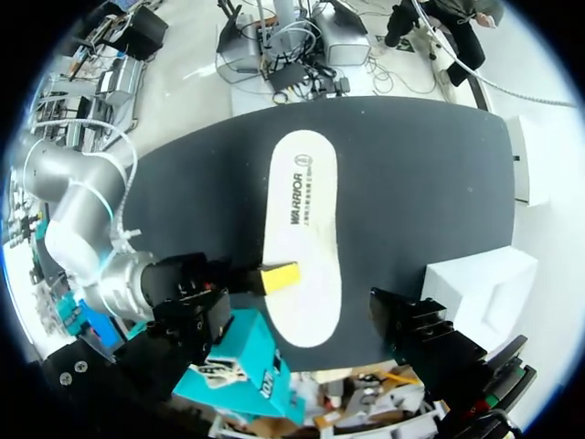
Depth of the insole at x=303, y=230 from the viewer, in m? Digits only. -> 0.190
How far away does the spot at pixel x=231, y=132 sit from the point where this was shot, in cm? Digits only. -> 33.0
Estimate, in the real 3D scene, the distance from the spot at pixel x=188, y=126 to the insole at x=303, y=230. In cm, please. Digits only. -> 127.4
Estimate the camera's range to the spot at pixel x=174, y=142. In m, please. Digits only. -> 0.342
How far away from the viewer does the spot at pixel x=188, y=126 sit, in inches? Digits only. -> 39.8
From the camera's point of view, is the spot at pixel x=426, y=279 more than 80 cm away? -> No.
